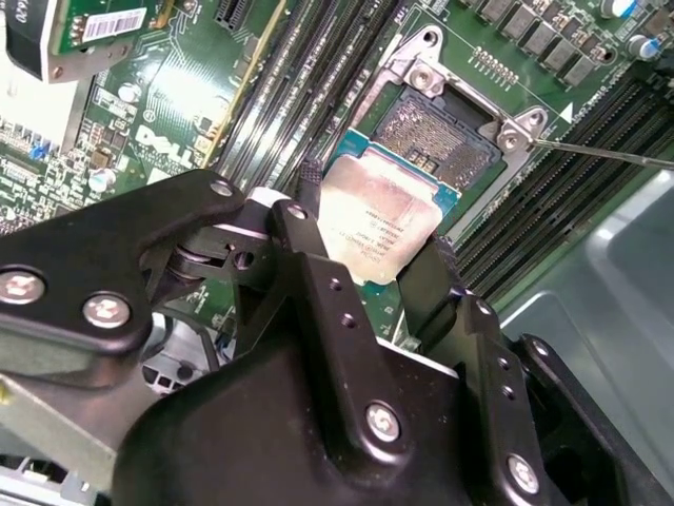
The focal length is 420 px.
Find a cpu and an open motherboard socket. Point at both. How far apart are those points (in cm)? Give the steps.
Cpu: at (381, 224), depth ≈ 14.5 cm
Open motherboard socket: at (437, 131), depth ≈ 17.5 cm
Offset across the image ≈ 4.9 cm
Depth offset = 17.5 − 14.5 = 3.0 cm
Straight-line distance = √(offset across the image² + depth offset²) = √(4.9² + 3.0²) = 5.7 cm
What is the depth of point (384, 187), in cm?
13.8
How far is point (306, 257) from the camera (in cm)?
8.9
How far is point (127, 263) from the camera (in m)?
0.071
